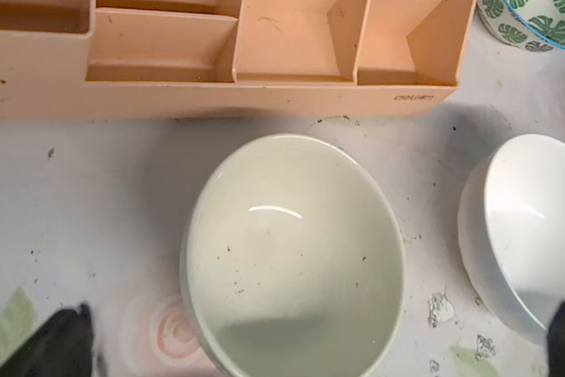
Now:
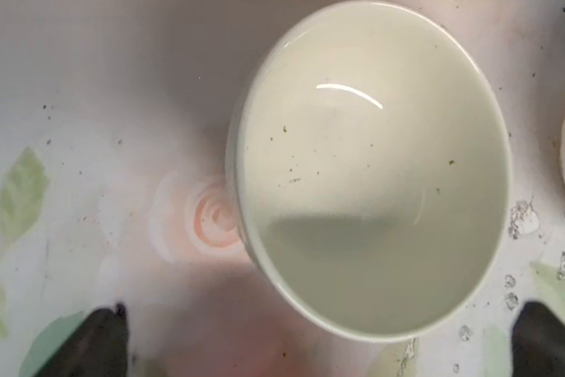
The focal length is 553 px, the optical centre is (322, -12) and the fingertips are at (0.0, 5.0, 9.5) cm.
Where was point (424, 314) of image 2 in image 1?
out of view
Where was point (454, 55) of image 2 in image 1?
[353, 170]
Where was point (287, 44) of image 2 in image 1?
[219, 177]
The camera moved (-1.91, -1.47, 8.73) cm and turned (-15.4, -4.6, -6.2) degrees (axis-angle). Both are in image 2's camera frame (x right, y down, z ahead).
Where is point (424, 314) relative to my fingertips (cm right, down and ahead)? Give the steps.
In image 1: out of view, so can't triangulate
Depth by eye: about 20.4 cm
Right of the camera: about 3.8 cm
Down from the camera: about 11.2 cm
From the fingertips = (right, down, depth) - fingertips = (3.8, 11.2, 20.4) - (0.0, 5.0, 9.5) = (3.8, 6.2, 10.9) cm
Between the fingers? no
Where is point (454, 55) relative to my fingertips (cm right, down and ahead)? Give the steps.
In image 1: (353, 170)
Lens distortion: small
Corrected for the turn = (353, 170) rotated by (15.4, 4.6, 6.2) degrees = (384, 21)
Shift in x = 384 - 454 = -70 px
Pixels from centre = 384 - 322 = 62 px
Depth = (focal length * move right - pixels from centre * move ahead) / shift = (553 * (-1.91) - 62 * 8.73) / (-70) = (-1056.23 - 541.26) / (-70) = -1597.49 / (-70) = 22.8 cm
Right of the camera: about 5.5 cm
Down from the camera: about 2.6 cm
From the fingertips = (right, down, depth) - fingertips = (5.5, 2.6, 22.8) - (0.0, 5.0, 9.5) = (5.5, -2.4, 13.3) cm
Between the fingers? no
